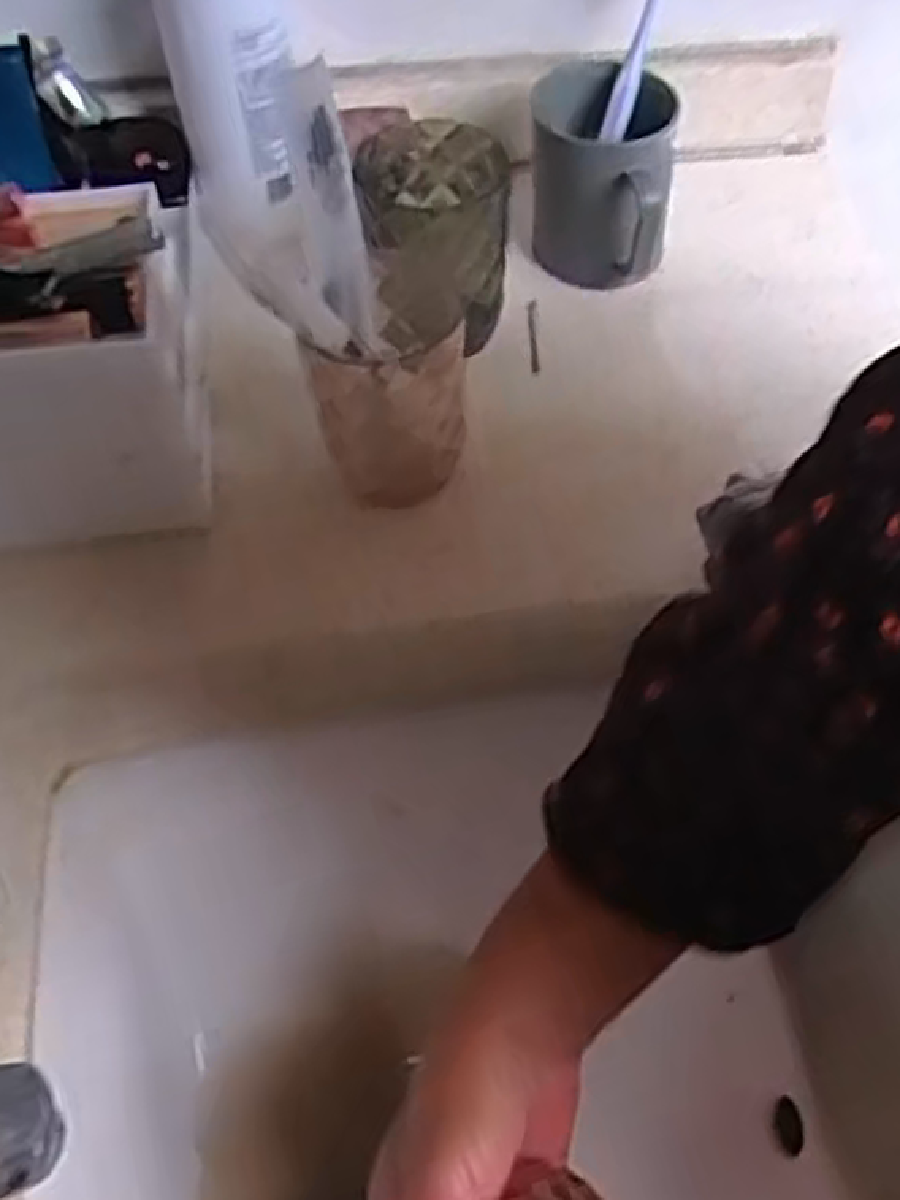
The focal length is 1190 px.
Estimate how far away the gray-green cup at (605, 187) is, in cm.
68.2
